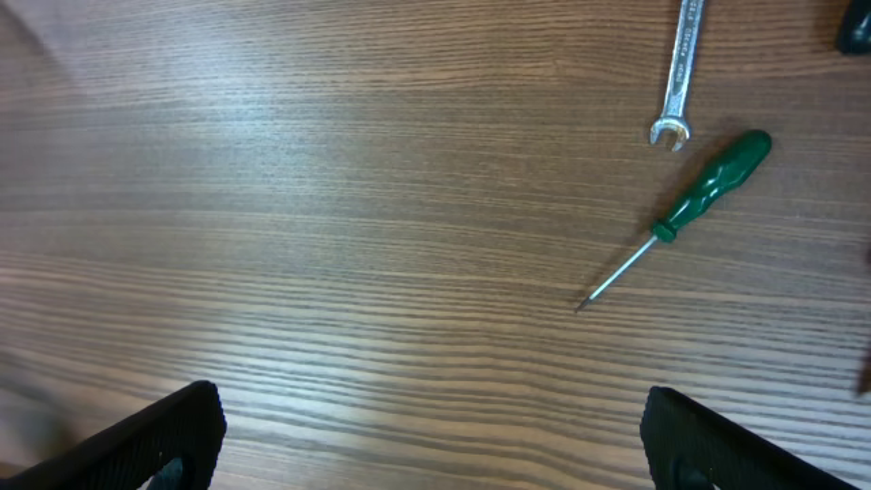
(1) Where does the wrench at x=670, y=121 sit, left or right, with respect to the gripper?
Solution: right
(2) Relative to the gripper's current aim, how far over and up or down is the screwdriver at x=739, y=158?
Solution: 0.160 m to the right / 0.017 m up
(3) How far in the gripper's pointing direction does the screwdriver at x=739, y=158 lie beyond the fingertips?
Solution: 0.156 m
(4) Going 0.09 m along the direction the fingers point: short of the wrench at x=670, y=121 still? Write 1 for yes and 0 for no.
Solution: 1
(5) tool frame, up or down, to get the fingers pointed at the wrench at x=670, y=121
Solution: up
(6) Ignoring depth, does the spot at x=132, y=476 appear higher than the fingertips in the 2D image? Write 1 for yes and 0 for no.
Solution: 0
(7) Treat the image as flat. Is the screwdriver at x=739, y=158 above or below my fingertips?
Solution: above
